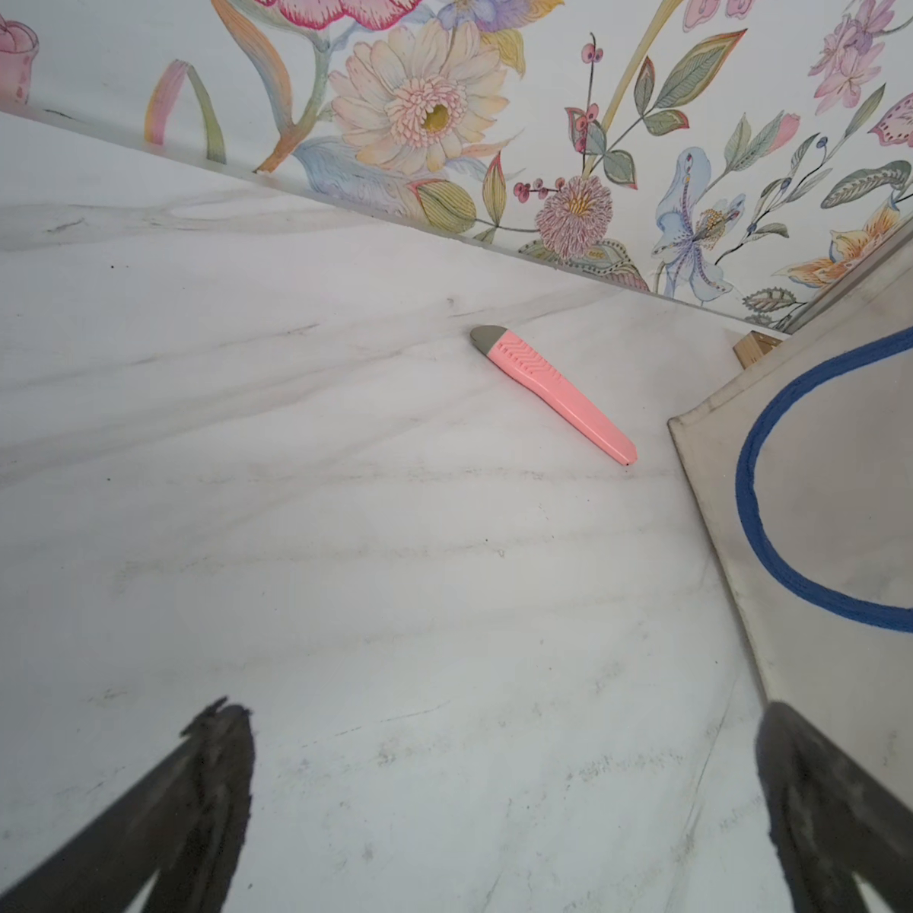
The axial distance from the jaws to the pink knife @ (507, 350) is 12.3in.
